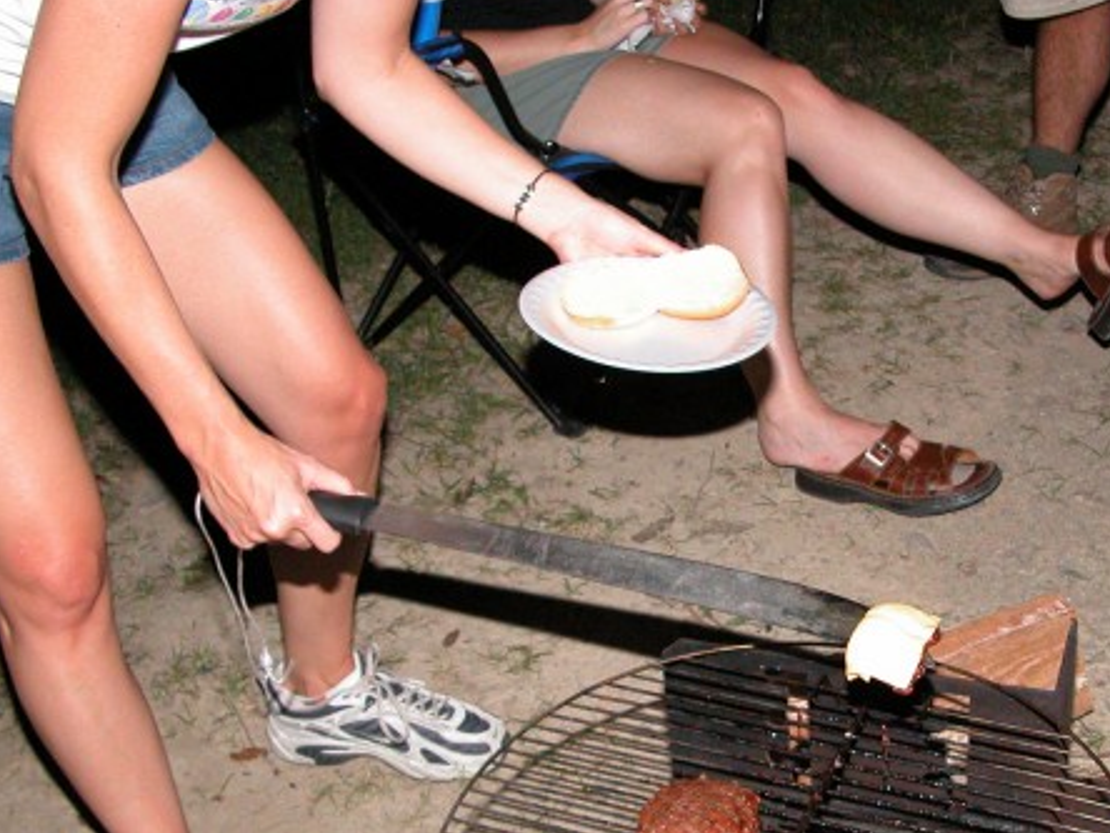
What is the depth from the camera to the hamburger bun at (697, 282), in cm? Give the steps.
Edge pixels: (658, 282), (750, 282)
Actual size parallel to the image plane ~ 15.3 cm
Apparent size = 750 - 658 = 92 px
Focal length ~ 1520 px
Depth = focal length * actual size / apparent size = 1520 * 15.3 / 92 = 252.8 cm
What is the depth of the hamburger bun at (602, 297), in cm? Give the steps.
Edge pixels: (559, 294), (657, 294)
Actual size parallel to the image plane ~ 16.0 cm
Apparent size = 657 - 559 = 98 px
Depth = focal length * actual size / apparent size = 1520 * 16.0 / 98 = 248.2 cm
